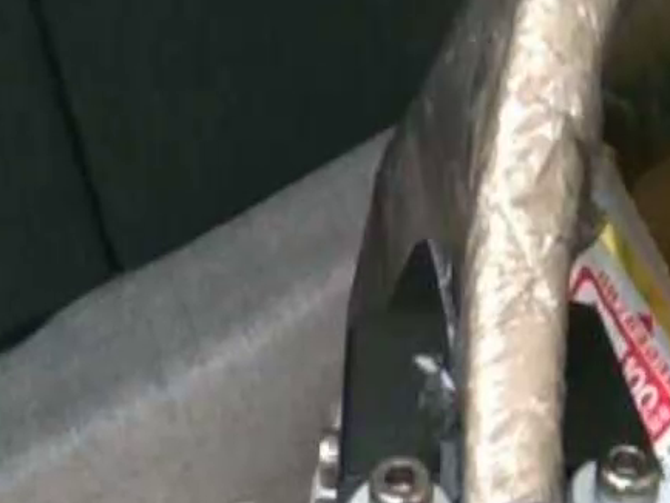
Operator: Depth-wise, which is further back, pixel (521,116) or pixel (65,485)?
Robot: Pixel (65,485).
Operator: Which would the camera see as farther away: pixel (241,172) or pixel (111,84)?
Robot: Pixel (241,172).
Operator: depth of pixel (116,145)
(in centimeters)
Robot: 30.3 centimeters.
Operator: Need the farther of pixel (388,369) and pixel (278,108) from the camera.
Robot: Pixel (278,108).
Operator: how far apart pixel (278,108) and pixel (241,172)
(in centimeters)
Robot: 2.8 centimeters.
